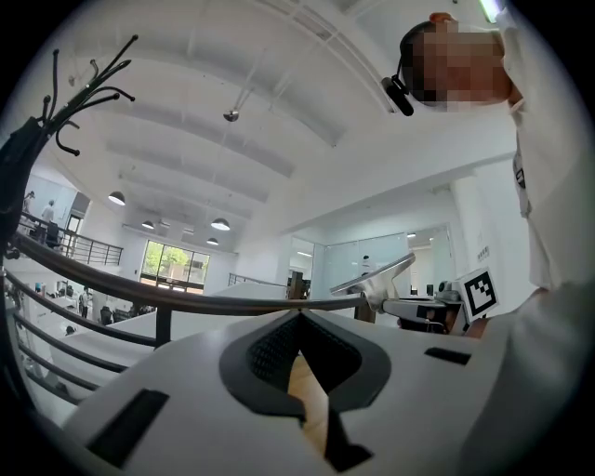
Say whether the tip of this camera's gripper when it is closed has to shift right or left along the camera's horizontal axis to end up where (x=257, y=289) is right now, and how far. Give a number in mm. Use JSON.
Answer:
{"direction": "left", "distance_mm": 671}

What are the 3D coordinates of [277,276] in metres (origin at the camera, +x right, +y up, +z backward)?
(-0.516, -0.928, -3.610)

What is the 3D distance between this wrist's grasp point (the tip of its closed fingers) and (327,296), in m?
4.458

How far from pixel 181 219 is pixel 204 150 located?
160.72 inches

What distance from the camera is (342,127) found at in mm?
2145

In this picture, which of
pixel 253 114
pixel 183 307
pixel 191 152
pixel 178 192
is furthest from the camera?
pixel 178 192

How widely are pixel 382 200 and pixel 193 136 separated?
3989 millimetres

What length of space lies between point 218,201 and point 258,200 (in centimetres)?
159.5

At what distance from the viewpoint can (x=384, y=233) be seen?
3.216 meters

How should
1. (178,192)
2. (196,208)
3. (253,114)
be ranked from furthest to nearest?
1. (196,208)
2. (178,192)
3. (253,114)

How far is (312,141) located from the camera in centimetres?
254.5

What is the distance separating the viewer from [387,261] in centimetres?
303.1

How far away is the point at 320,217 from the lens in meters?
2.331

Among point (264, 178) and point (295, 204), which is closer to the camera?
point (295, 204)

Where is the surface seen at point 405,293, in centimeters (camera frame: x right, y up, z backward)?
(236.9, -113.6, -252.3)

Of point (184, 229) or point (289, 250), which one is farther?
point (184, 229)

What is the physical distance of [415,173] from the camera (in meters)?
1.128

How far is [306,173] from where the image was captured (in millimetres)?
2989

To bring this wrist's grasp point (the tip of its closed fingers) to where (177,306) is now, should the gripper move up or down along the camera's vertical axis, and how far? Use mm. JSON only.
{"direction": "down", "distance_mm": 206}

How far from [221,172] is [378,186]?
3934 millimetres

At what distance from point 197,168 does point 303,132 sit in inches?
124.85

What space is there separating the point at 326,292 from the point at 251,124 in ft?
15.607

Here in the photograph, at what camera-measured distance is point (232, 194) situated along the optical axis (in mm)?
4324

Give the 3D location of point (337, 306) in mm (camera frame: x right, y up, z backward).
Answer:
(309, -495, -991)

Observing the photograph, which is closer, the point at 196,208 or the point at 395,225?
the point at 395,225

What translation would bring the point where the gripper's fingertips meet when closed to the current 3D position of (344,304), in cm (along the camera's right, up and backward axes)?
(37.1, -45.5, -93.4)

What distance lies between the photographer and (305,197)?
9.121ft
